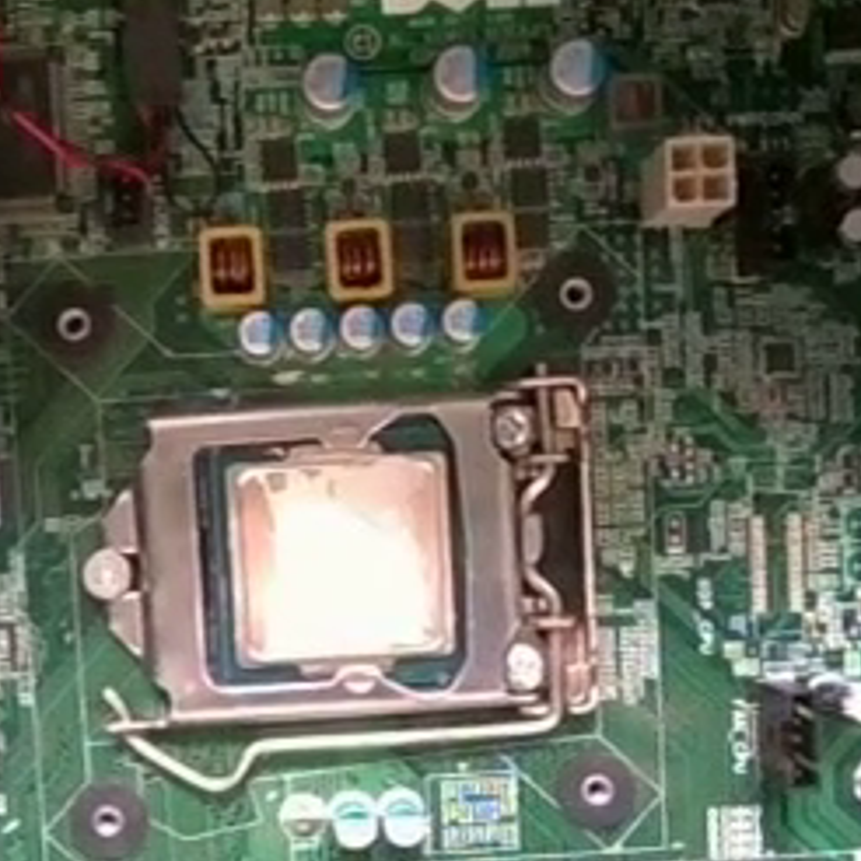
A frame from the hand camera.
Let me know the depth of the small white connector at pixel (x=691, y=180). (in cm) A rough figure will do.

19 cm.

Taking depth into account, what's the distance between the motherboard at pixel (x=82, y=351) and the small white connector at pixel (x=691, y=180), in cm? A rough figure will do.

~9 cm

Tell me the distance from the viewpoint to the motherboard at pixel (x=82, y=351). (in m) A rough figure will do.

0.21 m from the camera.

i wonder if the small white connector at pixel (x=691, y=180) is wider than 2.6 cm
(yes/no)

no

